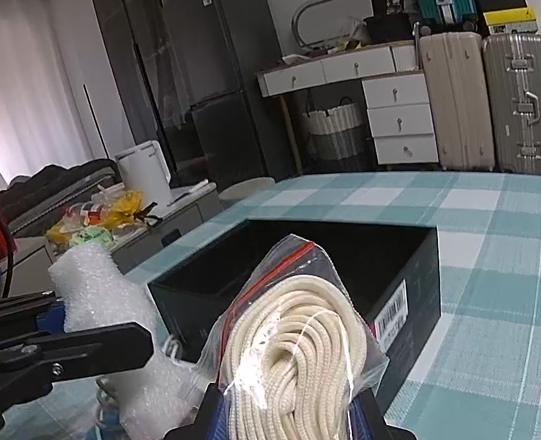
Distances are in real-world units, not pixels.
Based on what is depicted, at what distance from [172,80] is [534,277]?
9.283 feet

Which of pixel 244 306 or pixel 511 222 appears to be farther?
pixel 511 222

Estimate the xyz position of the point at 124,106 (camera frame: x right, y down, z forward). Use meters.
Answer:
(-1.219, -0.996, 3.113)

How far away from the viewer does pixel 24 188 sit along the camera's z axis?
194.3 cm

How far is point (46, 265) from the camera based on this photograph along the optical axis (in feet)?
2.65

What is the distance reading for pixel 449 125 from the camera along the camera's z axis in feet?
5.90

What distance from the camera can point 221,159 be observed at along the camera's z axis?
272.5 cm

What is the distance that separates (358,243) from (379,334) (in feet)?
0.36

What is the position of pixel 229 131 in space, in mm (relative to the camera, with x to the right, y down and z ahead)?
(-273, -592, 2583)

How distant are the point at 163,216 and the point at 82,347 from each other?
106.0cm

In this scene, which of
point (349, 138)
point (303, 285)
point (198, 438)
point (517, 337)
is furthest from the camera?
point (349, 138)

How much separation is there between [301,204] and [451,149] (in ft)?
5.07

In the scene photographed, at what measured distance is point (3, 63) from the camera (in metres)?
2.91

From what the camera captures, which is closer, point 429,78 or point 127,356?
point 127,356

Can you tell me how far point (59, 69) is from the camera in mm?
3319

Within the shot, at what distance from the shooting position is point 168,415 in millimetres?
151

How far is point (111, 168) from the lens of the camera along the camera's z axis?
210.0 centimetres

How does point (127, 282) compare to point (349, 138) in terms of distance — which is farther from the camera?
point (349, 138)

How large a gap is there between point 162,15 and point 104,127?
4.416 ft

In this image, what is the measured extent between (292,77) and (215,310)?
7.081 feet

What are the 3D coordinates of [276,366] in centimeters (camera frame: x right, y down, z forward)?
(0.2, 4.2, 10.8)

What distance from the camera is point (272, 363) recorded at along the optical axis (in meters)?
0.11

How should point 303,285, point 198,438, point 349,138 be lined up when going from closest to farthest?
point 198,438 < point 303,285 < point 349,138
